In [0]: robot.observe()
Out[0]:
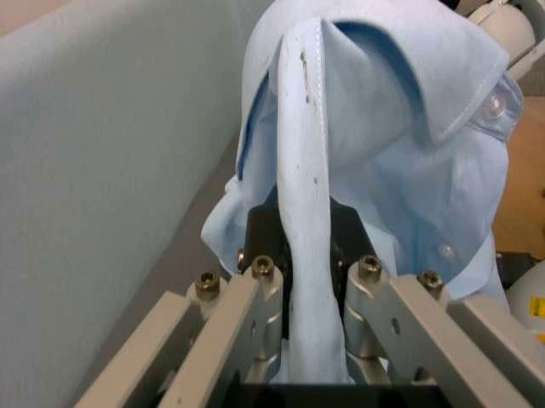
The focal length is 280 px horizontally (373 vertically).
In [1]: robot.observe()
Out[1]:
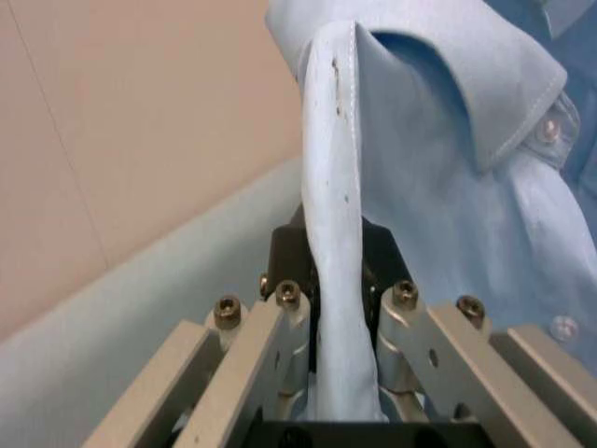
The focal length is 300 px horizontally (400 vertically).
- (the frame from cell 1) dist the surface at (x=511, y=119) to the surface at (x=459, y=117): 1 inch
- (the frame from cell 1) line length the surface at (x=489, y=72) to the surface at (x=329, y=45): 3 inches
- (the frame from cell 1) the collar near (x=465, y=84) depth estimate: 5 inches
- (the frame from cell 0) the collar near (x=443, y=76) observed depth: 5 inches
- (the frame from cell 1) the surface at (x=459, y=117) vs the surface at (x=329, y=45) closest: the surface at (x=329, y=45)
